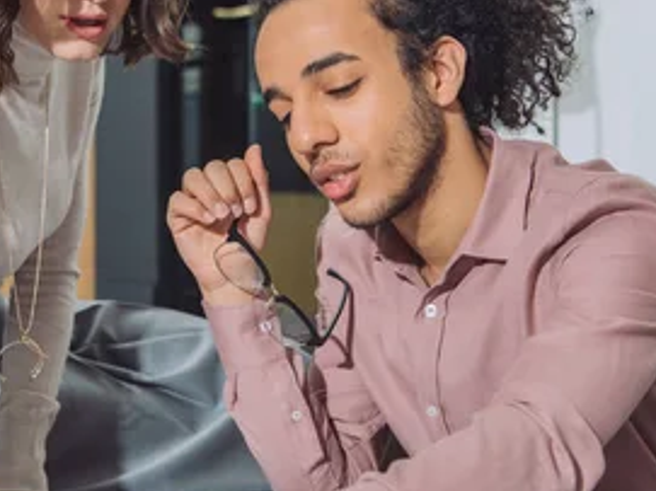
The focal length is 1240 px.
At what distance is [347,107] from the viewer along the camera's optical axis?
108 centimetres

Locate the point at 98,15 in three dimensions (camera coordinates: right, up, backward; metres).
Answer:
(-0.22, 0.22, -1.20)

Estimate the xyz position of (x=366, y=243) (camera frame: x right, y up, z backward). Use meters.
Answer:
(0.04, 0.00, -1.27)

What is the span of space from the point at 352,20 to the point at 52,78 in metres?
0.45

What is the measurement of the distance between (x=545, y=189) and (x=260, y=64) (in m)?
0.27

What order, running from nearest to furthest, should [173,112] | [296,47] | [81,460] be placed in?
[296,47]
[81,460]
[173,112]

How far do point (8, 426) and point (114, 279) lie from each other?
3.58m

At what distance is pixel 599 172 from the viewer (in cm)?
114

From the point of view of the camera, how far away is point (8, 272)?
1.42m

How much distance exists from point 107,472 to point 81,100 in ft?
1.61

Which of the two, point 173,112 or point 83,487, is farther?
point 173,112

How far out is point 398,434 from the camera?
1221 millimetres

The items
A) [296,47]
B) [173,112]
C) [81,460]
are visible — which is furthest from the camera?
[173,112]

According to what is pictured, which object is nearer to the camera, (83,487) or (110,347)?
(83,487)

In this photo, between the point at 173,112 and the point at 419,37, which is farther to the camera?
the point at 173,112

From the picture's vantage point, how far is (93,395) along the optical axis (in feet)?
4.51

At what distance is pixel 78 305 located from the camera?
1.64 m

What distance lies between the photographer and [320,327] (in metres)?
1.33

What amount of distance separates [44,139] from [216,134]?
11.9ft

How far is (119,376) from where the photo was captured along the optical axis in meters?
1.42

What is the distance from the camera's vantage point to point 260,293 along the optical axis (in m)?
1.18

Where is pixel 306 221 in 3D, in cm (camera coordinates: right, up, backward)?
(-3, 3, -160)

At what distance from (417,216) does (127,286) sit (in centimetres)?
378
